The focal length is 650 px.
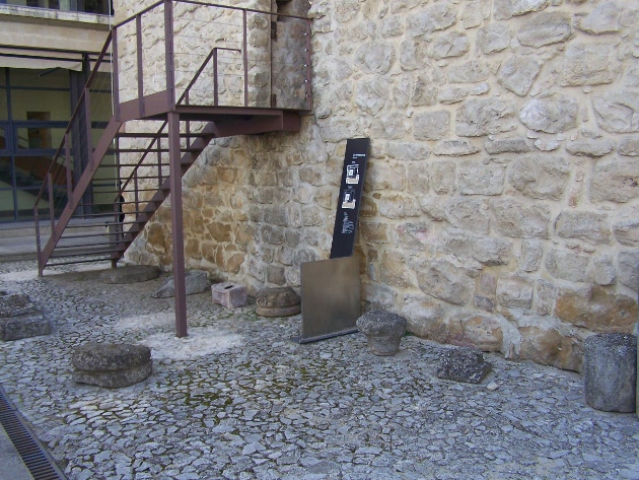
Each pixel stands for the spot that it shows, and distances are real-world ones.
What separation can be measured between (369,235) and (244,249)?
2060 mm

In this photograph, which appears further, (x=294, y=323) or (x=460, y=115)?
(x=294, y=323)

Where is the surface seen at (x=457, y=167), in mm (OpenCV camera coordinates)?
(1061, -552, 5024)

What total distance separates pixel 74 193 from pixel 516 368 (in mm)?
5631

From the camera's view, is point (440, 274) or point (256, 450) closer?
point (256, 450)

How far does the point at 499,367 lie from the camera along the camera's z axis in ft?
15.2

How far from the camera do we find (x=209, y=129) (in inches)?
277

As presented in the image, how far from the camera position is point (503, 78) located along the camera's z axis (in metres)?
4.65

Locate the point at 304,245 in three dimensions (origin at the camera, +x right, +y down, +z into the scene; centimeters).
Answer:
(-15, 5, 651)

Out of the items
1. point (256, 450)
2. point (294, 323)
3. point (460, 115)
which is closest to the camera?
point (256, 450)

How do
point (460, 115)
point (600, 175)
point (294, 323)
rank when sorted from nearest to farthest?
point (600, 175), point (460, 115), point (294, 323)

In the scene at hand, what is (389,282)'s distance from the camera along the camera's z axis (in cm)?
565

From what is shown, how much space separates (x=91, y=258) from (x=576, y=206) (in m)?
7.78

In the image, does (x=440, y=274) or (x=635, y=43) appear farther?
(x=440, y=274)

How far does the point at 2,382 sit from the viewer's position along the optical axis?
462 cm

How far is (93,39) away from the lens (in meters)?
12.6

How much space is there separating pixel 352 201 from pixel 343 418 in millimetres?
2340

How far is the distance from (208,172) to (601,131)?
16.1 feet

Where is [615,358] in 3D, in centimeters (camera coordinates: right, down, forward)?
(170, 68, 378)

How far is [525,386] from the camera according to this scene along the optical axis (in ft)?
14.0

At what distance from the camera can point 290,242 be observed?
6678mm

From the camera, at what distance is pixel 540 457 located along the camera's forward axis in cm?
334

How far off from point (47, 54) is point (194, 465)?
450 inches
